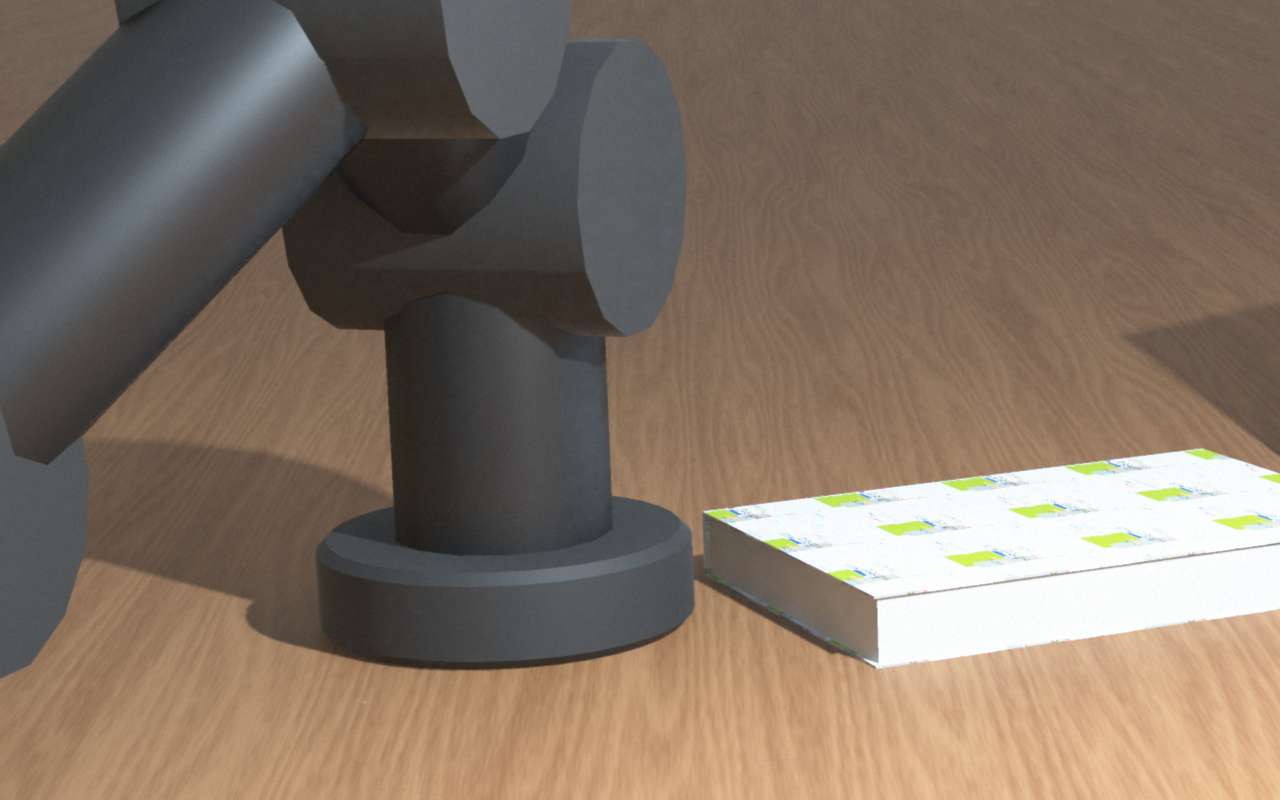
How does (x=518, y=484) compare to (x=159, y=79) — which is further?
(x=518, y=484)

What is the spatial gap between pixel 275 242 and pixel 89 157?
1.276 m

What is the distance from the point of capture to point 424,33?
975 mm

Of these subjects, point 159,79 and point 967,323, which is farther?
point 967,323

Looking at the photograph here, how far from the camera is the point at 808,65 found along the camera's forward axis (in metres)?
3.543

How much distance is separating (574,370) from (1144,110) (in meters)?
1.870

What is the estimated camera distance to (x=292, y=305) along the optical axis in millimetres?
1953

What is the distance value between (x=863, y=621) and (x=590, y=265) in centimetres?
15.6

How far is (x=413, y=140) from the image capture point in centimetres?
105.0

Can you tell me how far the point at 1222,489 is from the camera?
4.034 ft

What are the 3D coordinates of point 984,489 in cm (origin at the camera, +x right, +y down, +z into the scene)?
(13.6, 3.5, 124.6)

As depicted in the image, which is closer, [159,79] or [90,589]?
[159,79]

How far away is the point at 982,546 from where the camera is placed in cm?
115.2

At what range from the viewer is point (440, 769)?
0.997 metres

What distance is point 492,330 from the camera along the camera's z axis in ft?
3.652

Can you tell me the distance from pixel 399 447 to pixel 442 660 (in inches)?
3.29

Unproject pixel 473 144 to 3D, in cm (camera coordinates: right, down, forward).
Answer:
(-5.6, -8.6, 106.3)
